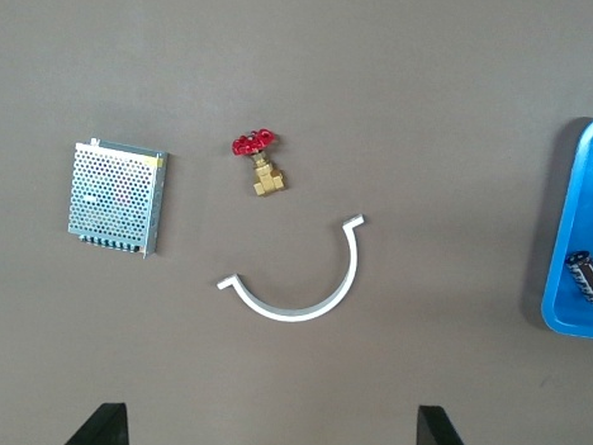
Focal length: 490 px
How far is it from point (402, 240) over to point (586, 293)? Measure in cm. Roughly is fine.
Approx. 23 centimetres
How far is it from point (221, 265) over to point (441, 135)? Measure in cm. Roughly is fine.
Approx. 32 centimetres
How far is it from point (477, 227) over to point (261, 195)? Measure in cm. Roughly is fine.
Approx. 27 centimetres
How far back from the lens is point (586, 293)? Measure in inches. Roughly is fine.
Approx. 23 inches
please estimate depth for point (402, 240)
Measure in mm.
Approx. 614 millimetres
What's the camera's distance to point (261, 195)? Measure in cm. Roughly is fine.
Approx. 62 centimetres
